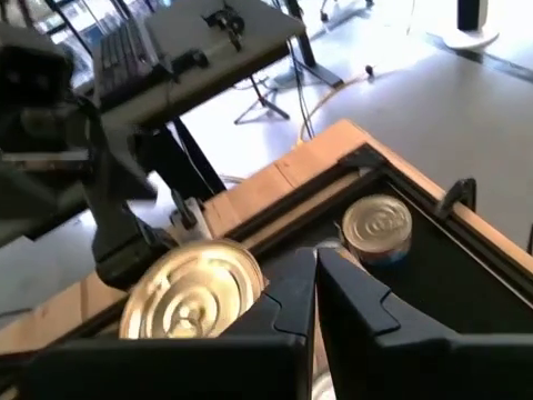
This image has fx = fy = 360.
Do you know how wide the can @ column 378, row 222 is, in centimeters? 8.6 centimetres
How far is the can @ column 378, row 222 from me, looking through this camera, in centimeters? 47.0 centimetres
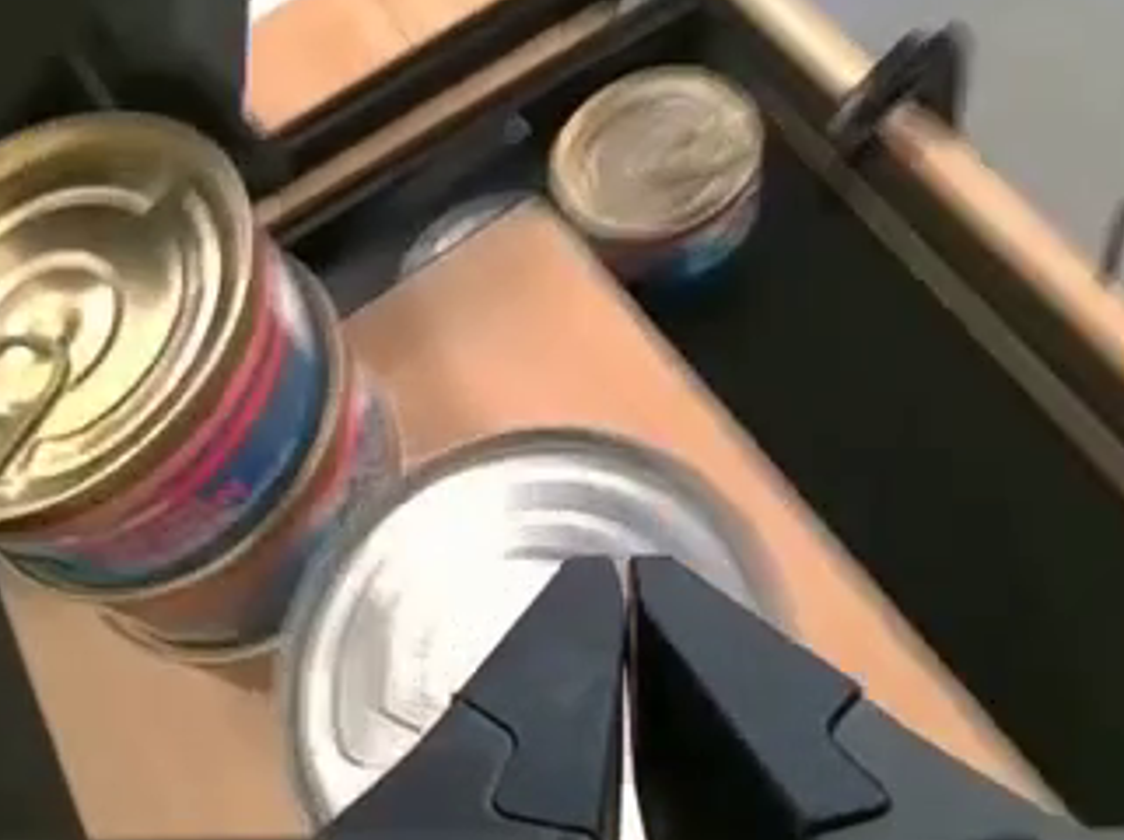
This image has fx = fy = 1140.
How far is the can @ column 656, row 148 from me, looking through this camera, in centimeters? 48.3 centimetres
